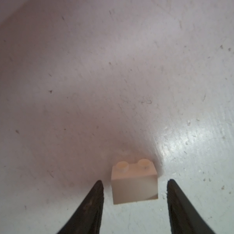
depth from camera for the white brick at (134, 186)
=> 3.6in
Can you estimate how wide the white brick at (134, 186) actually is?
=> 1.3in
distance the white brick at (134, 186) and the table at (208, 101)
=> 3.1in
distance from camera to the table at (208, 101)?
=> 3.8in
